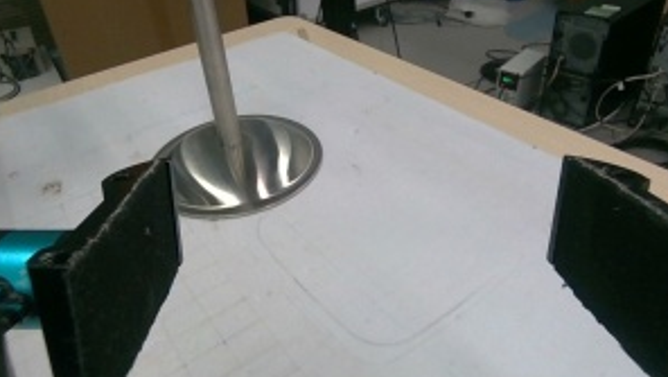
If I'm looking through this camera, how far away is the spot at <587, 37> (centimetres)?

143.7 cm

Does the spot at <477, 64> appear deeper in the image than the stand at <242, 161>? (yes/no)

Yes

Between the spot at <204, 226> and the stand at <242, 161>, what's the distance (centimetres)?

7.3 cm

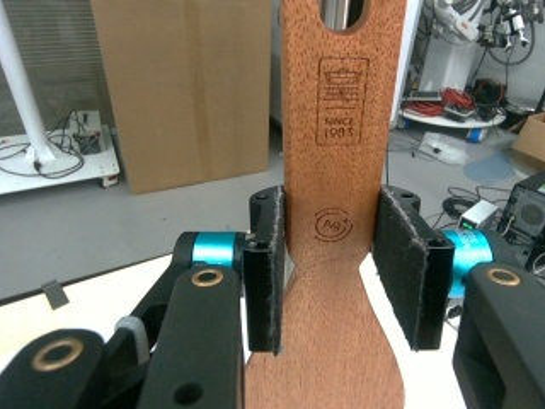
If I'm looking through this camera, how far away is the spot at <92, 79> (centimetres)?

223.3 cm

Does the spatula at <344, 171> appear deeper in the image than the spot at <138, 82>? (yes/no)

No

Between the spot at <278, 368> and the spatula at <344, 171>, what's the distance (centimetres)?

5.9 cm

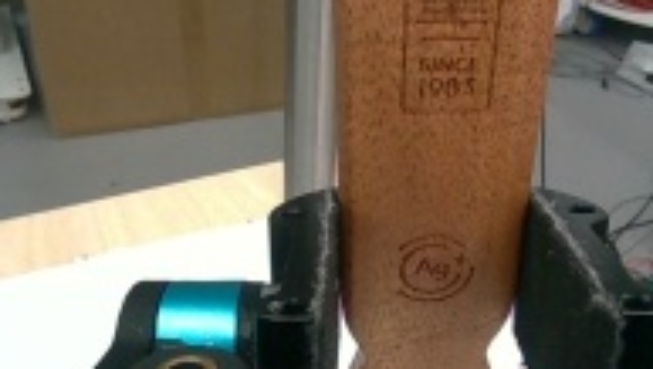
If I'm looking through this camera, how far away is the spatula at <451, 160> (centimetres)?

9.1 cm

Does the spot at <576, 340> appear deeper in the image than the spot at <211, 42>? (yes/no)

No

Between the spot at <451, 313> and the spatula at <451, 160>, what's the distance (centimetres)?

2.1 cm

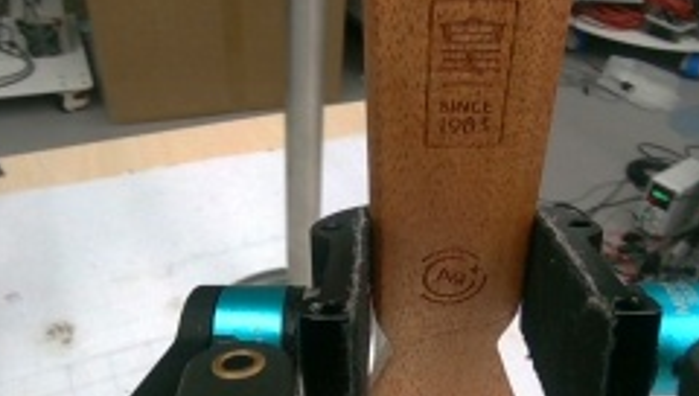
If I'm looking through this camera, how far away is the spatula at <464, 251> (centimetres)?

9.2 cm

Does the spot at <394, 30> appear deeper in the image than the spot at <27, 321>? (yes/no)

No

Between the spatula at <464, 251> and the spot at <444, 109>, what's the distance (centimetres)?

2.1 cm

